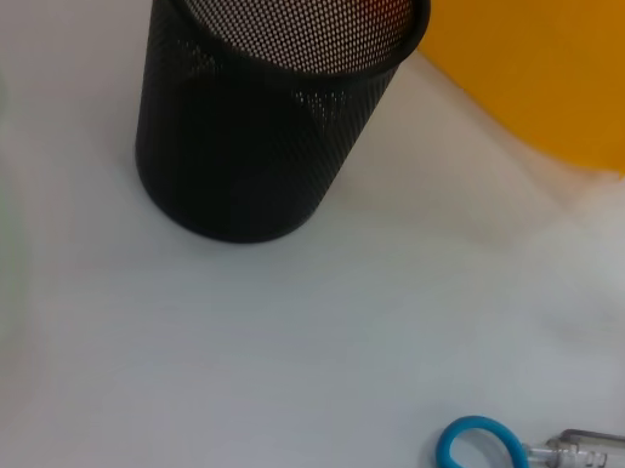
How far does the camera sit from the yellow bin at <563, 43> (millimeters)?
about 296 mm
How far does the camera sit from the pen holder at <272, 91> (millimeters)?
about 204 mm
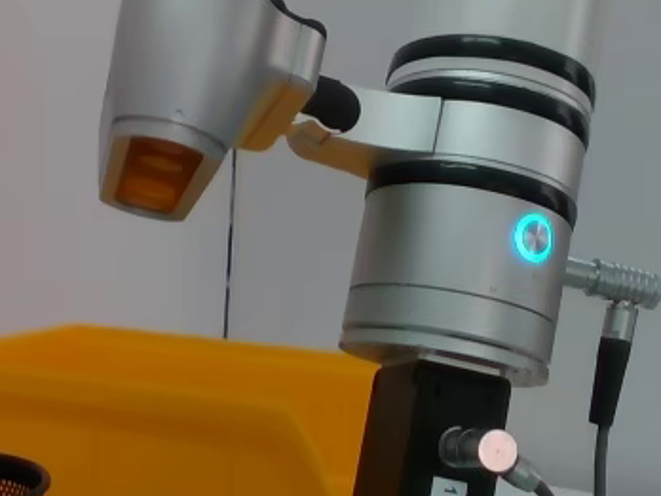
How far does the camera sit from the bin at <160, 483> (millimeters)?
about 452 mm
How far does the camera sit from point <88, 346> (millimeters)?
about 597 mm
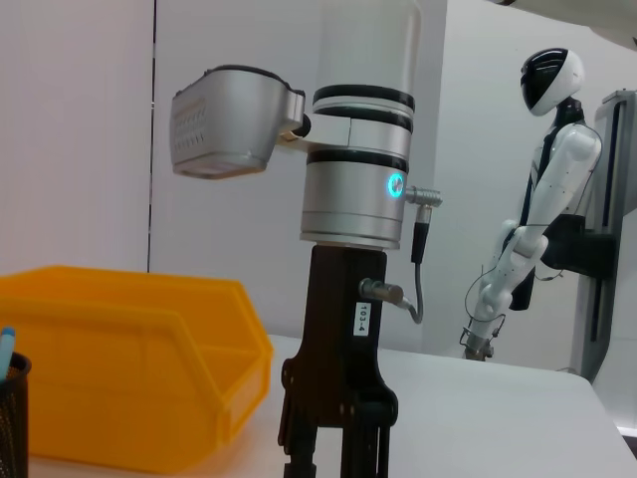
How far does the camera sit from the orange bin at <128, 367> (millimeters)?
about 417 mm
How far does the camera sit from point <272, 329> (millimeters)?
about 853 mm
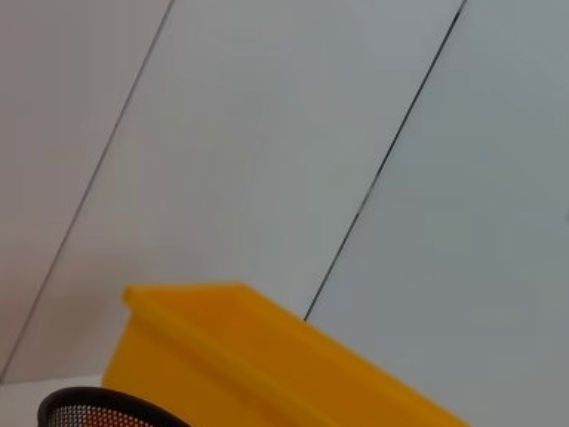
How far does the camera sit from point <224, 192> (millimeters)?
about 700 mm
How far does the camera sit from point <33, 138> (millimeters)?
about 513 mm
